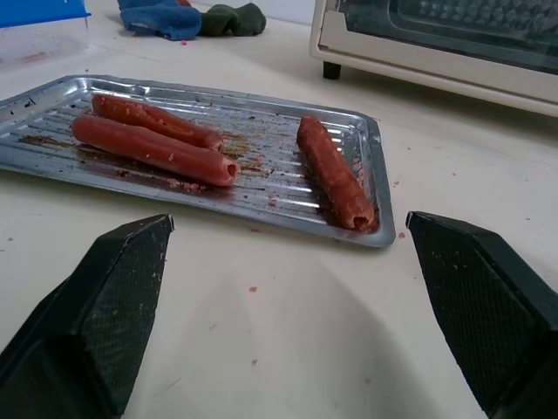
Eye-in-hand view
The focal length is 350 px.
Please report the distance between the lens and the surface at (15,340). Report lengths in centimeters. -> 5.5 centimetres
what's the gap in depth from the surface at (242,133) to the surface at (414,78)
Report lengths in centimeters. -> 7.8 centimetres
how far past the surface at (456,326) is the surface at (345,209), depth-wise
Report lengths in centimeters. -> 8.7 centimetres
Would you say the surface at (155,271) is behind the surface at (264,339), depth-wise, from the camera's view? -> no
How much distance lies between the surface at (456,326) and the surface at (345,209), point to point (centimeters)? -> 9.1 centimetres
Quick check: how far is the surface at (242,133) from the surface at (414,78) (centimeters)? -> 19.0 centimetres
